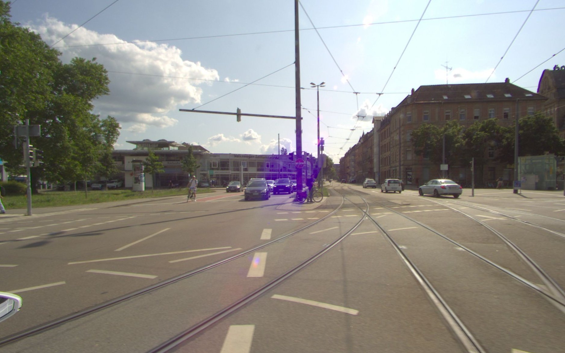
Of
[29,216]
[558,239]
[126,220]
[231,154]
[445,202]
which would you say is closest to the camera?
[558,239]

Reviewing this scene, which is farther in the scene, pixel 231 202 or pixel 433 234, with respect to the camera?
pixel 231 202

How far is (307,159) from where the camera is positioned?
19.3 meters

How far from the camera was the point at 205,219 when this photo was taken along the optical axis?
11193 mm

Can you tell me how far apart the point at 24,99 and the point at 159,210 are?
2177 cm

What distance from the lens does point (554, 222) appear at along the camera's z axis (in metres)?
10.2

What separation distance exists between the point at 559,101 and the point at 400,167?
41890 mm

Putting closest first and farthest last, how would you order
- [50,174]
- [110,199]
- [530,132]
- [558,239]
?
[558,239], [110,199], [50,174], [530,132]

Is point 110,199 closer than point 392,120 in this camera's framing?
Yes

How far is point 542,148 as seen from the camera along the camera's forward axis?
1932 inches

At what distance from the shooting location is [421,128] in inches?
1890

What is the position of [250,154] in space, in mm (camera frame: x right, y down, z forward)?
(-7581, -4930, 69575)

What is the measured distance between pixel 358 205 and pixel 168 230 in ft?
37.2

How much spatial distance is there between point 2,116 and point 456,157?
58791 mm

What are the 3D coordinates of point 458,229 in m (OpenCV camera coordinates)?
(5.41, 1.55, 9.06)

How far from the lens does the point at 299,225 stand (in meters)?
9.58

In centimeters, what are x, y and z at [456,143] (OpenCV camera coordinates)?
(2985, -549, 5083)

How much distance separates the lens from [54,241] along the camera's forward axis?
725cm

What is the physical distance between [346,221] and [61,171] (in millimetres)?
41836

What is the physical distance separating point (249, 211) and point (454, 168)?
5494 centimetres

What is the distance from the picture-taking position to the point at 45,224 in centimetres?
1076

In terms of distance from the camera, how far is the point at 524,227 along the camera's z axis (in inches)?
365

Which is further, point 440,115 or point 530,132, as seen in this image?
point 440,115
